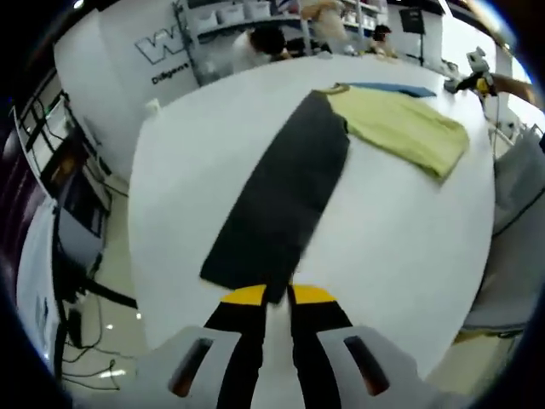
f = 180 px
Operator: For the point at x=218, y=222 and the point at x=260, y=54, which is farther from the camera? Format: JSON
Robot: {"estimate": "point at x=260, y=54"}
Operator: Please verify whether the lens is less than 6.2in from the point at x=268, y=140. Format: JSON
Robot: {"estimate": false}
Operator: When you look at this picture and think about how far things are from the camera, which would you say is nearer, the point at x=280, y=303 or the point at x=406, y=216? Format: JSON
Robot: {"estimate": "point at x=280, y=303"}
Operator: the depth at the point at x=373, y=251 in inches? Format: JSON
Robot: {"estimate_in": 6.0}
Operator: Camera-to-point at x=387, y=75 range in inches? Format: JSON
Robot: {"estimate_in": 21.9}
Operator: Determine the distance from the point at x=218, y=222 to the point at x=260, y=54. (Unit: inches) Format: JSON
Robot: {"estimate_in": 53.4}
